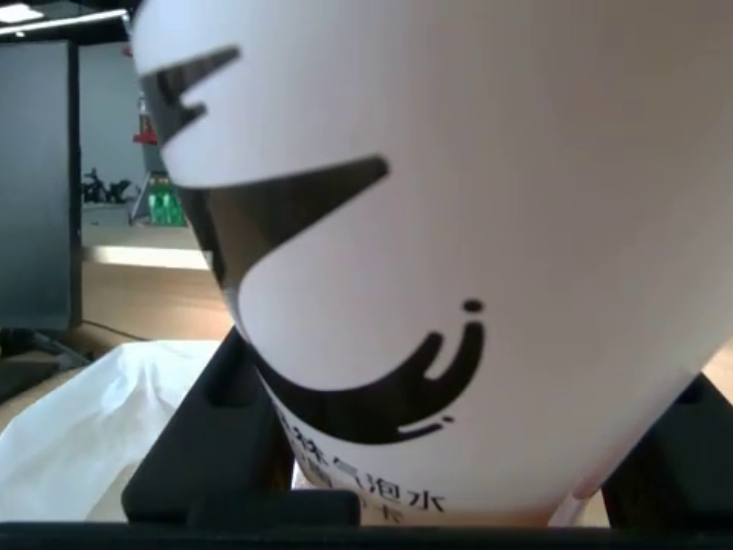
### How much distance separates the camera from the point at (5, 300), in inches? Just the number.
21.4

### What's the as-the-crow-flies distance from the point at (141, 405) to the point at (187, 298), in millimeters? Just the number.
230

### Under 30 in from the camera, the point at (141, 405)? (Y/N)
Y.

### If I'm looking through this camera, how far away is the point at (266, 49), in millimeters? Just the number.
44

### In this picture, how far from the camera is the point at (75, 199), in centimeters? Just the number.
51.8

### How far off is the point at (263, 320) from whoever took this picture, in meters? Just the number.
0.063

